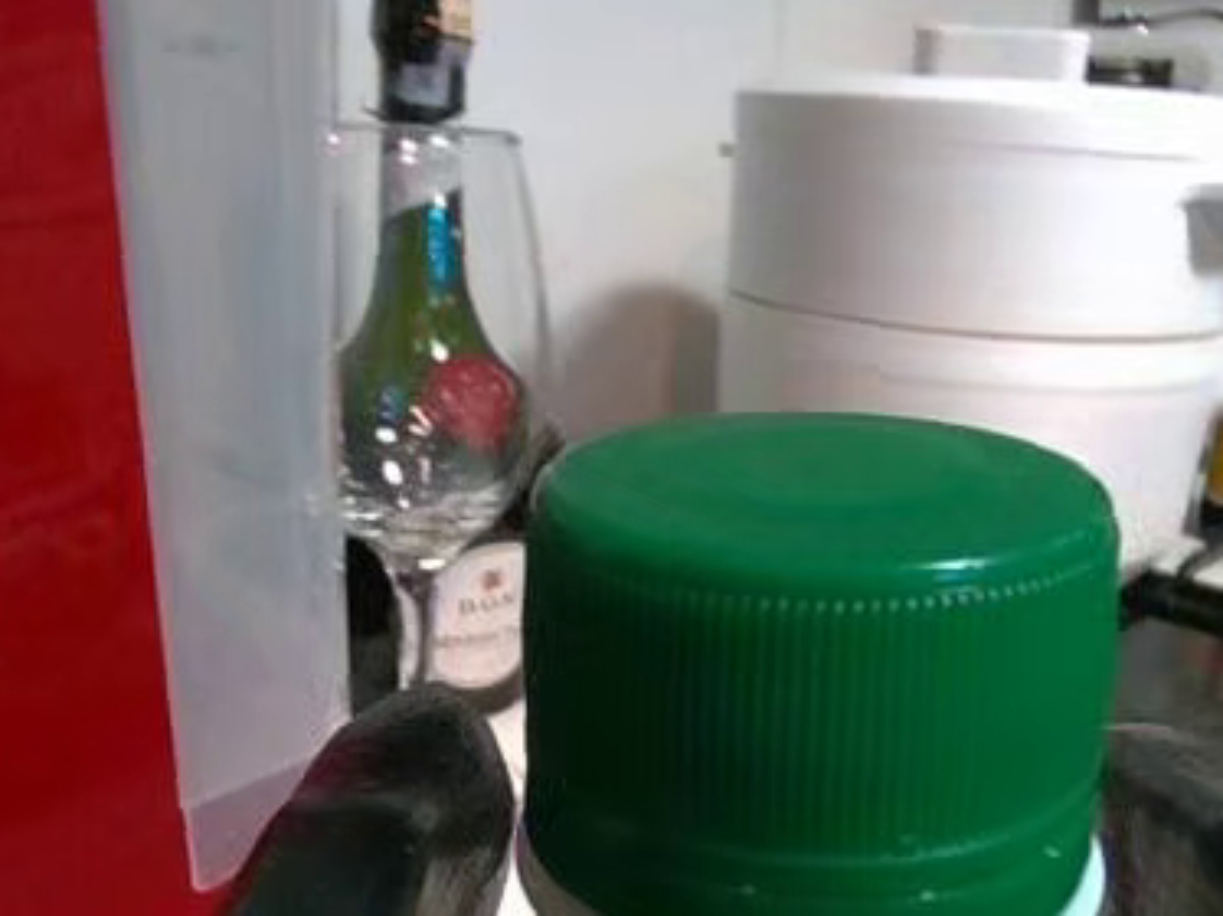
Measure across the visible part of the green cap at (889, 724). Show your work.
True size ≈ 3.0 cm
Edges: (531, 724), (1106, 724)
Apparent size = 1106 − 531 = 575 px
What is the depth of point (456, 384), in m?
0.40
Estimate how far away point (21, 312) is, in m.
0.20
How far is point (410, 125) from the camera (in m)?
0.39
